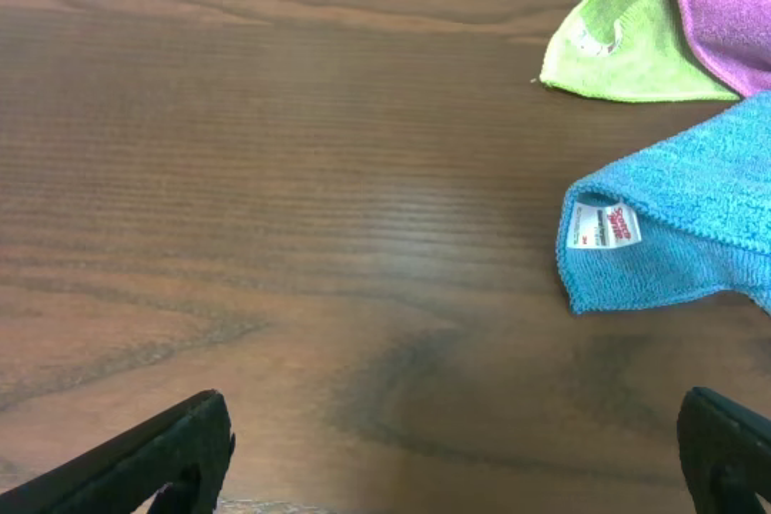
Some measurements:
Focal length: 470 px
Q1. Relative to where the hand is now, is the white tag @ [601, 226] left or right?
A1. Right, no doubt.

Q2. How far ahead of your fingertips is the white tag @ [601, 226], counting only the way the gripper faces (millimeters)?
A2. Estimated 118 millimeters.

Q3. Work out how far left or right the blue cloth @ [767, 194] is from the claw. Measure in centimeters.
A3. 13.6 centimeters right to line up with the blue cloth @ [767, 194].

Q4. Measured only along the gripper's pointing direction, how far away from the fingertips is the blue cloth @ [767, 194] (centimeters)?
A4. 11.8 centimeters or so.

